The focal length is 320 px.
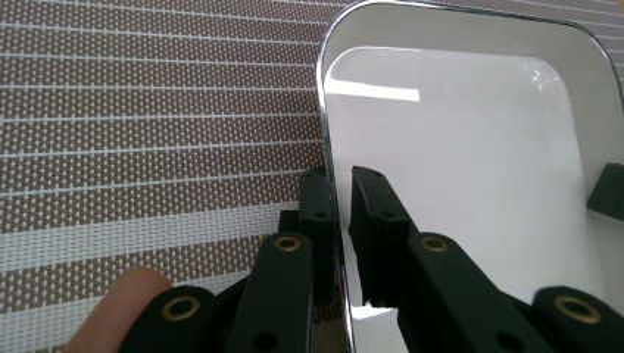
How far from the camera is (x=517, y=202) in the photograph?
0.14 m

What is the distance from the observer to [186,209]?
11.3 centimetres

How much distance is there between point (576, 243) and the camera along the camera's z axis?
14.7cm

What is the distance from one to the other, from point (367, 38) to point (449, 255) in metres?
0.09

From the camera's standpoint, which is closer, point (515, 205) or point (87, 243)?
point (87, 243)

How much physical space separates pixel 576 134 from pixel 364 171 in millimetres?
136

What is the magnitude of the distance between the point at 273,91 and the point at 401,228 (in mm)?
91

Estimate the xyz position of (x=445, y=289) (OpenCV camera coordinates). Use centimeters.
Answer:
(2.4, 2.0, 5.7)

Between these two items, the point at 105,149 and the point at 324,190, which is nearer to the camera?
the point at 324,190

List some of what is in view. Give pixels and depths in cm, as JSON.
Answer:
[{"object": "mat", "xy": [147, 147], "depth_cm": 11.6}, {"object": "white floor", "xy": [471, 169], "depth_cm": 13.8}]

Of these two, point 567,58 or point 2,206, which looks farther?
point 567,58

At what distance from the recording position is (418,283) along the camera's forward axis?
6.4 cm

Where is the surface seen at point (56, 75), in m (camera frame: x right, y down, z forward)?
(-0.092, -0.037, 0.114)

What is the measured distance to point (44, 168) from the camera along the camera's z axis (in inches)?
4.09

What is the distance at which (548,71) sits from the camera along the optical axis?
6.51 inches

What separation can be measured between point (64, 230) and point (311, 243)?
0.08 meters

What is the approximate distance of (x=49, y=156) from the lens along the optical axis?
0.10 meters

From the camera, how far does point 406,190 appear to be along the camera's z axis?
4.72 inches
